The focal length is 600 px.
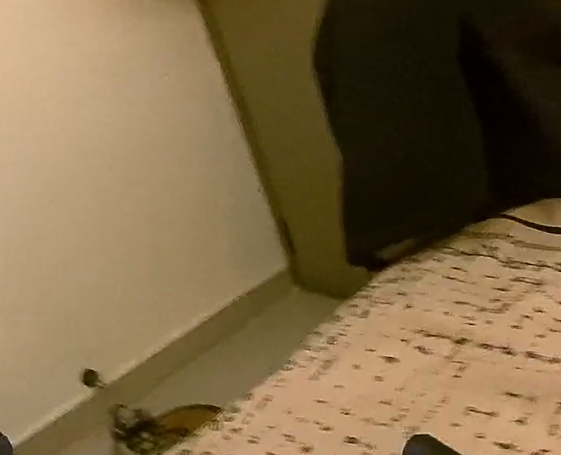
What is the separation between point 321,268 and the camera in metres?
1.60

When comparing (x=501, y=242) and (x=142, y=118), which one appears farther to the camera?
(x=142, y=118)

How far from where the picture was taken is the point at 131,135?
54.36 inches

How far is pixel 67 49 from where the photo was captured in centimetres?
126.6

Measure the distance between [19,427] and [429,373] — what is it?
1.11m

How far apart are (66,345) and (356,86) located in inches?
38.78

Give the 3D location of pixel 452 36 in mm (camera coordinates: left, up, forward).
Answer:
(-147, 163, 482)

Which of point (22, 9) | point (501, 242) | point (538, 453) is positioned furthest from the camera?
point (22, 9)

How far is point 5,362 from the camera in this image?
120.7 cm

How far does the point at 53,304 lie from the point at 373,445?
3.458 ft

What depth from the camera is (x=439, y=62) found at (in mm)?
498

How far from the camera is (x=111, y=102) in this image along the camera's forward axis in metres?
1.34

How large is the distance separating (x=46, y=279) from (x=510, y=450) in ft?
3.73

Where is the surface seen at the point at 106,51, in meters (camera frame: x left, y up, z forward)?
(0.391, 0.416, 1.328)

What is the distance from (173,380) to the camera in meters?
1.42

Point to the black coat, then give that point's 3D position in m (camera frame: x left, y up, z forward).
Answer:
[472,80], at (-0.171, 0.131, 0.508)

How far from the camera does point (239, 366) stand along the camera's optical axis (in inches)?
55.47

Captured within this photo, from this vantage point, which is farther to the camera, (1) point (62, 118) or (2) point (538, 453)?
(1) point (62, 118)
